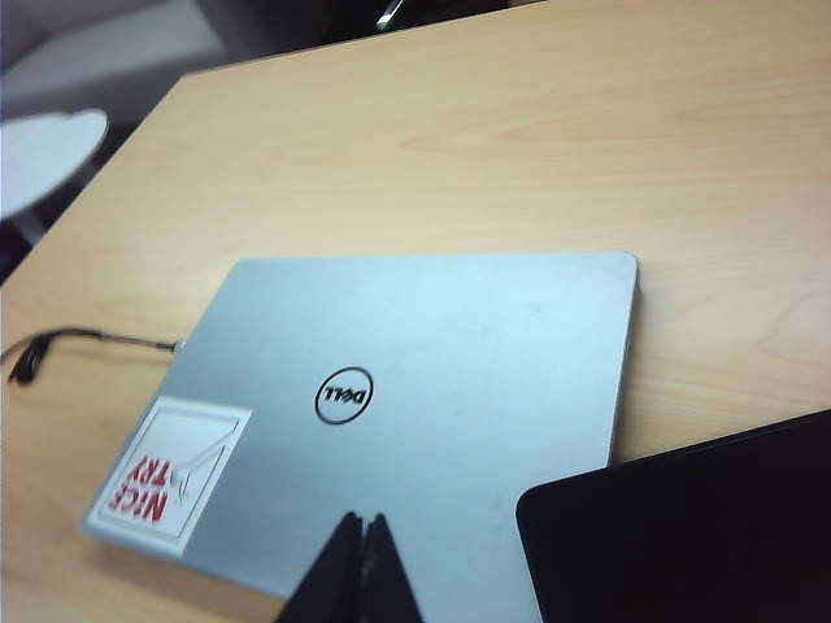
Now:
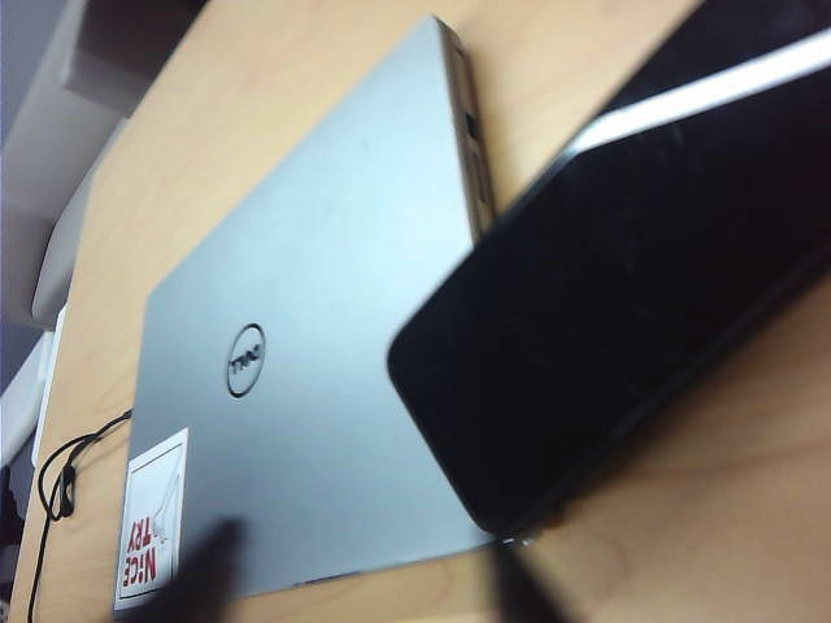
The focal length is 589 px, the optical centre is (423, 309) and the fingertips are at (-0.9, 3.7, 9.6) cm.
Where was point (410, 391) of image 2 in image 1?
[531, 537]
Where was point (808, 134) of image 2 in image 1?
out of view
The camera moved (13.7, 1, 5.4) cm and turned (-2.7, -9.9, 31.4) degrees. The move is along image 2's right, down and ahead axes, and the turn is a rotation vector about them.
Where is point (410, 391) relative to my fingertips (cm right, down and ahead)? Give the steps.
In image 1: (531, 537)
Lens distortion: small
With the camera's turn undone = (531, 537) rotated by (2.7, 9.9, -31.4) degrees = (737, 399)
Shift in x = 737 − 410 = 327 px
Pixels from centre = 737 − 423 = 314 px
Depth = (focal length × move right − pixels from centre × move ahead) / shift = (589 × 13.7 − 314 × 5.4) / 327 = (8069.3 − 1695.6) / 327 = 6373.7 / 327 = 19.5 cm
Right of the camera = (x − centre x) × depth / focal length = (410 − 423) × 19.5 / 589 = -0.4 cm
Down from the camera = (y − centre y) × depth / focal length = (391 − 309) × 19.5 / 589 = 2.7 cm
Offset = (right, down, depth) − fingertips = (-0.4, 2.7, 19.5) − (-0.9, 3.7, 9.6) = (0.5, -1.0, 9.9) cm
Would the fingertips close on that exact spot? no
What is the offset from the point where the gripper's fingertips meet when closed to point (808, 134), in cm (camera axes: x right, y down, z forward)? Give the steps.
In image 1: out of view, so can't triangulate
Estimated depth ≈ 14.4 cm
Right of the camera = (x − centre x) × depth / focal length = (808 − 423) × 14.4 / 589 = 9.4 cm
Down from the camera = (y − centre y) × depth / focal length = (134 − 309) × 14.4 / 589 = -4.3 cm
Offset = (right, down, depth) − fingertips = (9.4, -4.3, 14.4) − (-0.9, 3.7, 9.6) = (10.3, -8.0, 4.8) cm
Would the fingertips close on that exact spot? no
